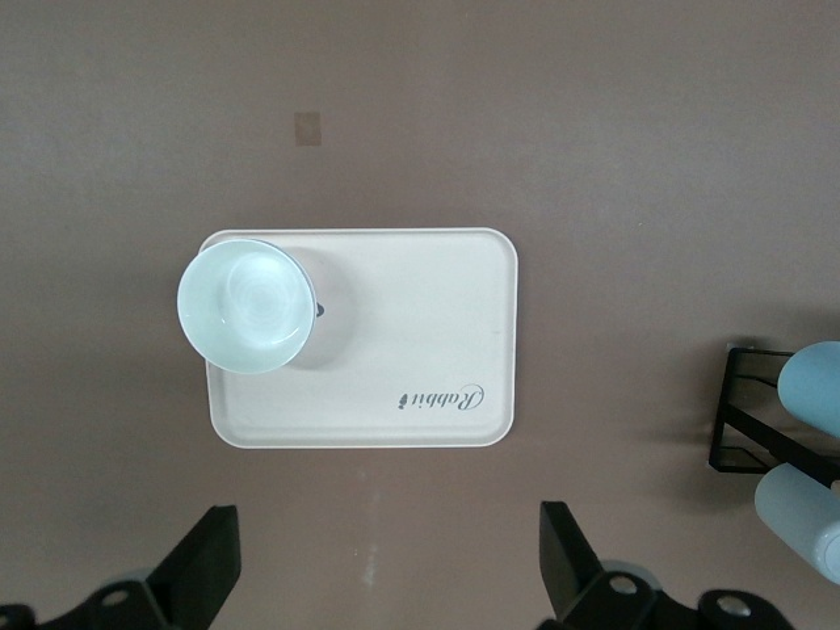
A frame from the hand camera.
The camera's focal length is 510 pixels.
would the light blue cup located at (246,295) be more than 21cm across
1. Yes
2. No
2. No
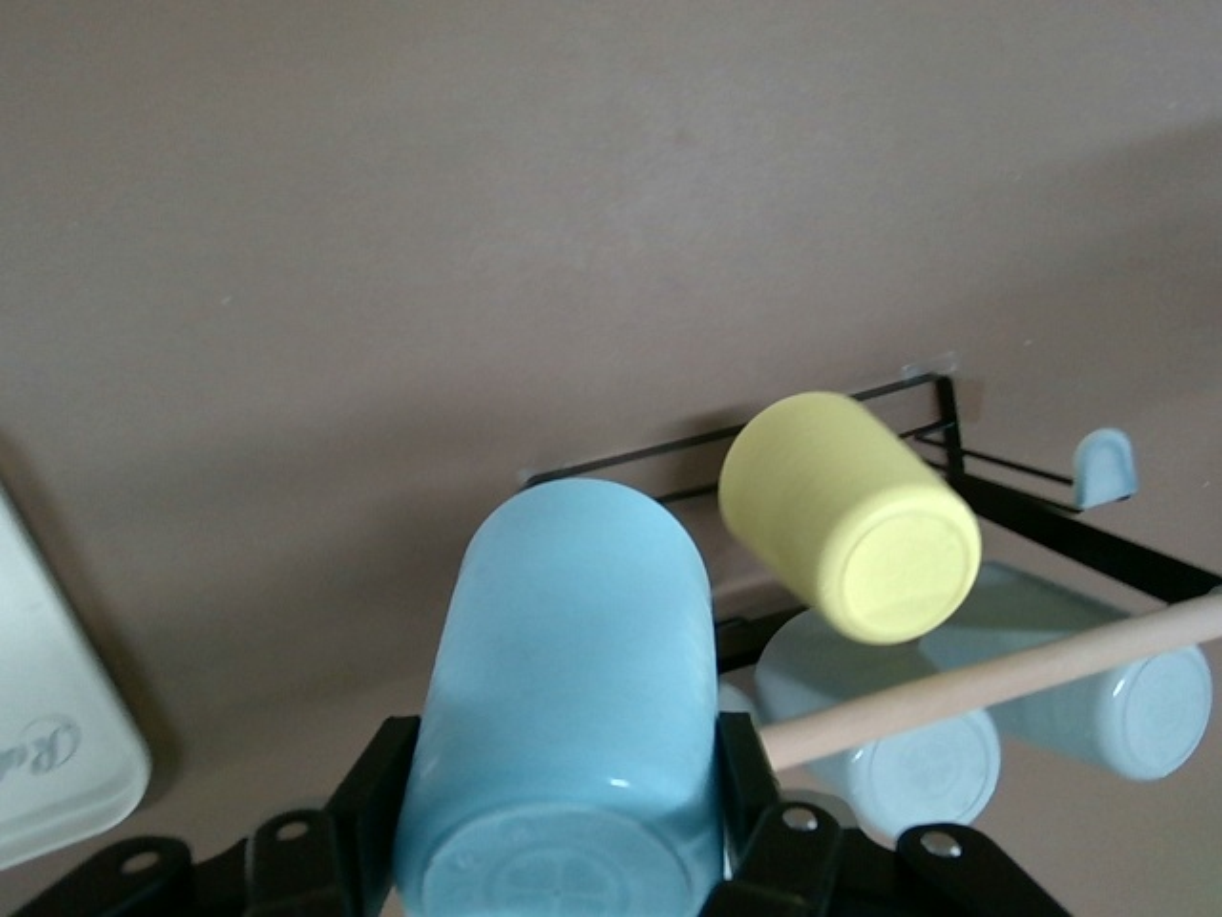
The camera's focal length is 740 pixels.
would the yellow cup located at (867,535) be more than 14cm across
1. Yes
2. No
2. No
